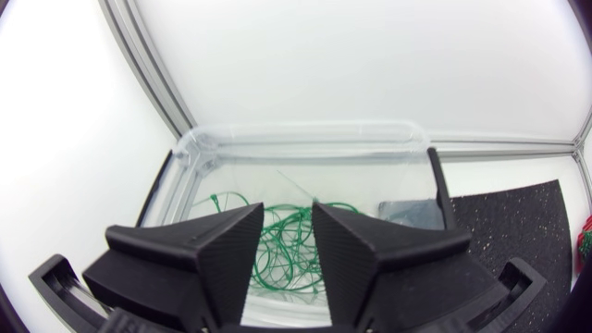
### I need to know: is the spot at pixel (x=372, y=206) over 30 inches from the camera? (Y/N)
N

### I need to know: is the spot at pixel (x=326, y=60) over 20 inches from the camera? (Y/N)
N

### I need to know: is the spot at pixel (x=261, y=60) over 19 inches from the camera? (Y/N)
N

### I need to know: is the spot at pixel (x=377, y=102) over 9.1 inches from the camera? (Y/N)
Y

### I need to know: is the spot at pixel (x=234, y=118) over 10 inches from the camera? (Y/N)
Y

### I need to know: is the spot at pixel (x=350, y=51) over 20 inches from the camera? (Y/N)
N

